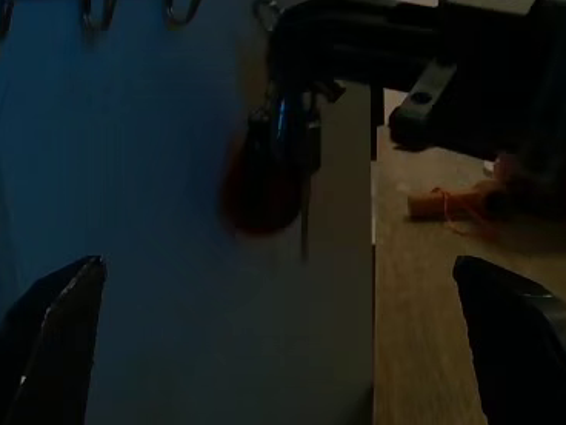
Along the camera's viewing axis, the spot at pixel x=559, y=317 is 8.4 centimeters out.
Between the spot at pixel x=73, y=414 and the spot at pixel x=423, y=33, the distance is 16.3 centimeters.
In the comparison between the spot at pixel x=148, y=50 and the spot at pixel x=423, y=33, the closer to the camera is the spot at pixel x=423, y=33.
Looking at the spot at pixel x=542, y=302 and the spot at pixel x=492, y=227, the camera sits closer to the spot at pixel x=542, y=302.
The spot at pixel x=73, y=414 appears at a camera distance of 8.8 centimeters.
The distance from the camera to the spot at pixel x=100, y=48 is 25.3 centimeters.
